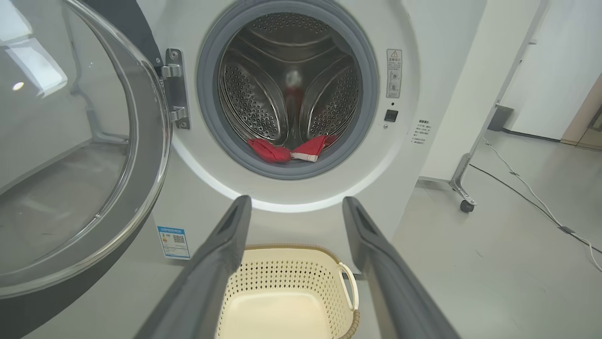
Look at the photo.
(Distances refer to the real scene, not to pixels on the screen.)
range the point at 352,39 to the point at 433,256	74.1 centimetres
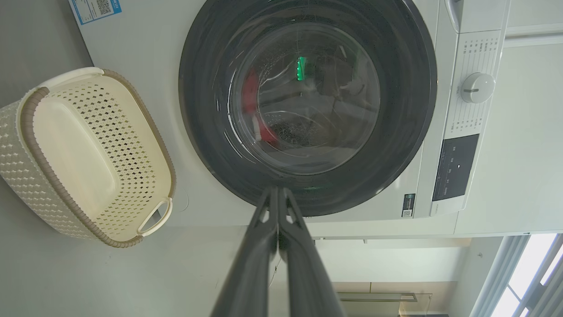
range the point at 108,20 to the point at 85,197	35.9 centimetres
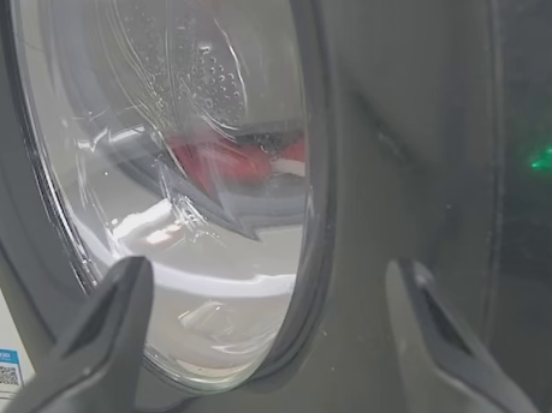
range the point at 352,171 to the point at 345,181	0.4 centimetres
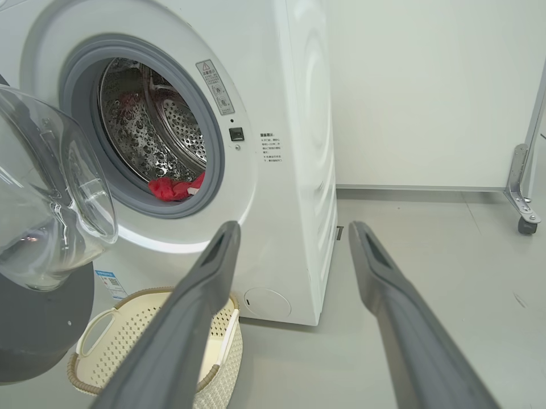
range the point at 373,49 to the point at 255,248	68.5 centimetres
